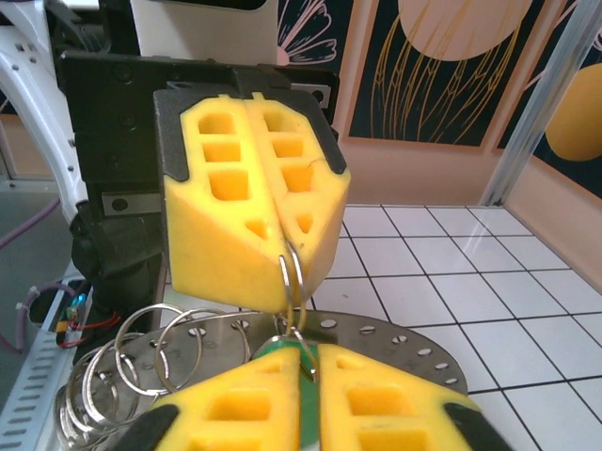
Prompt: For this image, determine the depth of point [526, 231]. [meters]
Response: 0.754 meters

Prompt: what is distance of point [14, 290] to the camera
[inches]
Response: 18.0 inches

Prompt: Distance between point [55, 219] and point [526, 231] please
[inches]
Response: 34.0 inches

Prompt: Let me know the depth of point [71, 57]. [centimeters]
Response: 11.0 centimeters

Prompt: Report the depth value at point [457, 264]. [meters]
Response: 0.632 meters

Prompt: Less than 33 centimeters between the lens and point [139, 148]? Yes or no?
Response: yes

